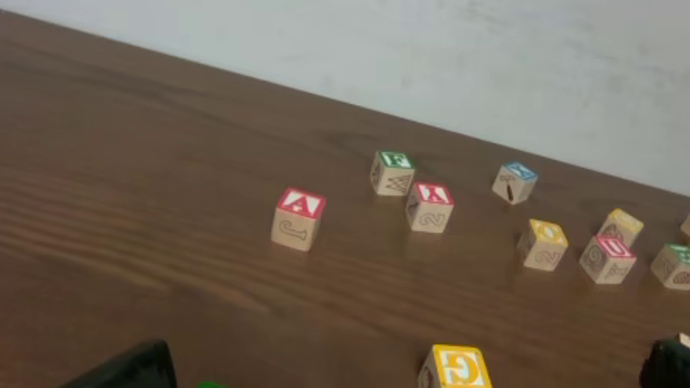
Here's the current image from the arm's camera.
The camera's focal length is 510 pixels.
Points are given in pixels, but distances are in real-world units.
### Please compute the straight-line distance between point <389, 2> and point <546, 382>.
42.1cm.

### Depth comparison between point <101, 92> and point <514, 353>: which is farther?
Point <101, 92>.

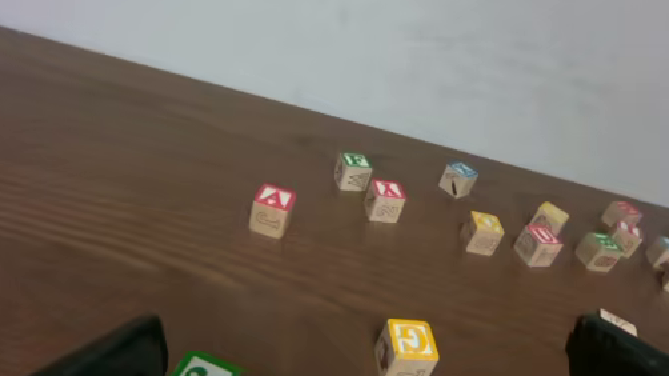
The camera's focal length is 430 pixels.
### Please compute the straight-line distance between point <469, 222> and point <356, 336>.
18.6cm.

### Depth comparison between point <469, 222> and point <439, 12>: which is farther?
Point <439, 12>.

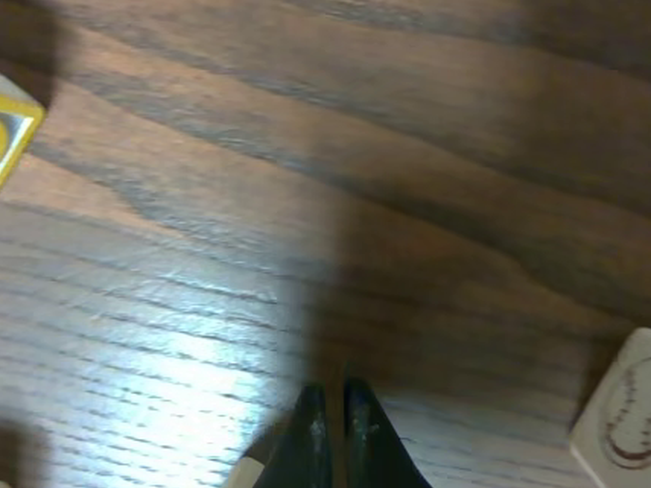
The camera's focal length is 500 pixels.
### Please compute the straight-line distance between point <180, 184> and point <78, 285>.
3.3cm.

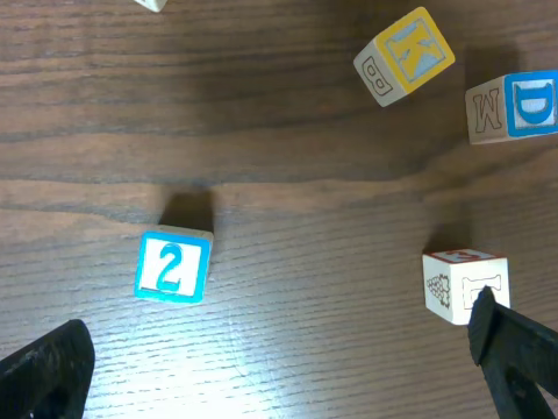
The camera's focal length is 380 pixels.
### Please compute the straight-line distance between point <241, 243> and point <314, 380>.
8.5cm.

